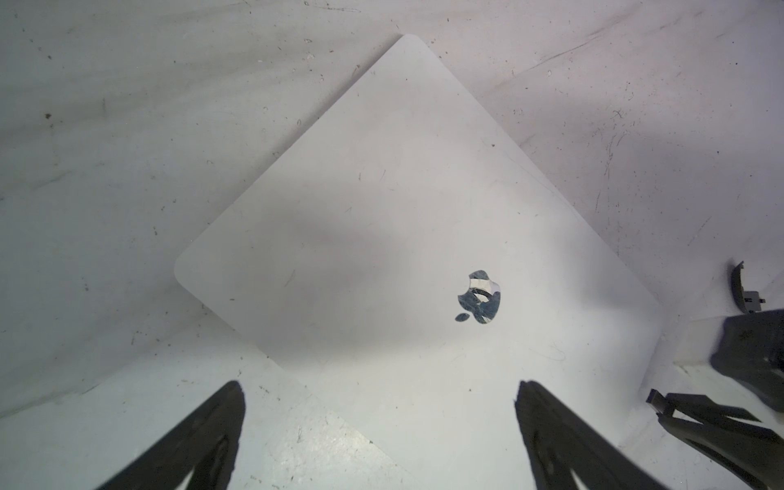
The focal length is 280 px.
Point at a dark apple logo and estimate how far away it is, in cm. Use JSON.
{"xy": [480, 300], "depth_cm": 18.5}
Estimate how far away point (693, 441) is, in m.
0.190
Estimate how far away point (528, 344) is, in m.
0.192
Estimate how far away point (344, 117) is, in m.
0.183
